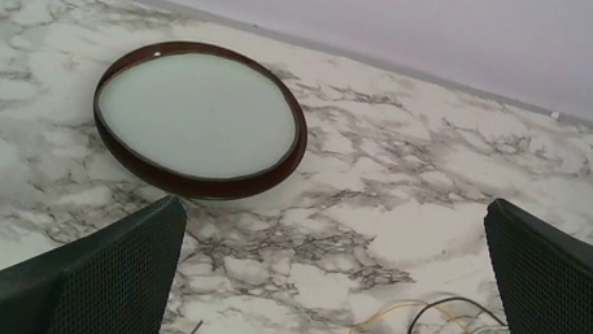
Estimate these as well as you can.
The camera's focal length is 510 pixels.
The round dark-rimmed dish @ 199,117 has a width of 20.1 centimeters.
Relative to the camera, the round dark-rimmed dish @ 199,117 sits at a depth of 49.2 centimeters.
